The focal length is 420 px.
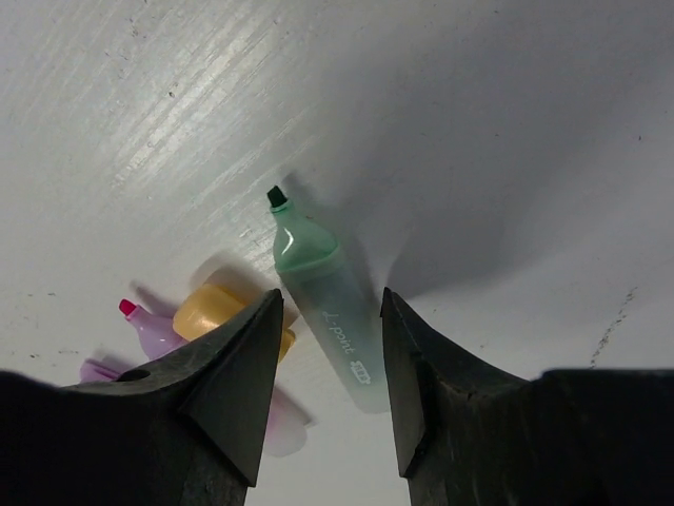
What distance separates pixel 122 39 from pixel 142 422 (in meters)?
0.108

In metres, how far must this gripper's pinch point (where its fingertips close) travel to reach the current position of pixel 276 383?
0.061

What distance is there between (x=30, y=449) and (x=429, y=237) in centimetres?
11.8

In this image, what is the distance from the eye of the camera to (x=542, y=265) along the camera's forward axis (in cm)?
14.1

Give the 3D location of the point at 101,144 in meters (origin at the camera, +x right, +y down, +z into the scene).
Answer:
(-0.078, -0.034, 0.132)

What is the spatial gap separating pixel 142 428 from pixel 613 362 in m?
0.173

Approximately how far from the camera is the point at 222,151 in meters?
0.129

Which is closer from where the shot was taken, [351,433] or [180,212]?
[180,212]

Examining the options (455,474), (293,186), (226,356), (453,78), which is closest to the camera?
(455,474)

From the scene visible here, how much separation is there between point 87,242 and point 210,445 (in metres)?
0.113

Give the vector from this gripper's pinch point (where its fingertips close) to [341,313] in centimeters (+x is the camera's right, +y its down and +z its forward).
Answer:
(0.4, 0.4, 0.0)

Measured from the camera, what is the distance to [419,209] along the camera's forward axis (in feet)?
0.438

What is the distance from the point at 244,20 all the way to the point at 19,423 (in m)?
0.105

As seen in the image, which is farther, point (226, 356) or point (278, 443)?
point (278, 443)

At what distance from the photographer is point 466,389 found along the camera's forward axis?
65 millimetres

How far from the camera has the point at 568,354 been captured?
16.1cm

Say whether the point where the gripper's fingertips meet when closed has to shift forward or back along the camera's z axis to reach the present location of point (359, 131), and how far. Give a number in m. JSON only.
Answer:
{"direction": "back", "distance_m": 0.027}

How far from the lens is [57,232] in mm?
152

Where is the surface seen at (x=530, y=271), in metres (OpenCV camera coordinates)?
(0.064, 0.007, 0.143)

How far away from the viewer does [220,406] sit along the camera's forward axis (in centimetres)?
8.1

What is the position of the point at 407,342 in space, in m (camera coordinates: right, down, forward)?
(0.014, 0.021, 0.098)

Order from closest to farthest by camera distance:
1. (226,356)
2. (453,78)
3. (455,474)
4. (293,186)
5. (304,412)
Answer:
(455,474)
(226,356)
(453,78)
(293,186)
(304,412)

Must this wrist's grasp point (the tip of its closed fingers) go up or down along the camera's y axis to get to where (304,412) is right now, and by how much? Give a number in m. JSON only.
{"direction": "down", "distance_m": 0.058}

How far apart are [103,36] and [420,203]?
0.340 feet

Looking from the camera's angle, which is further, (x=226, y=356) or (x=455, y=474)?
(x=226, y=356)

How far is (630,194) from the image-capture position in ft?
0.410

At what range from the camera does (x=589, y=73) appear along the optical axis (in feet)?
0.355
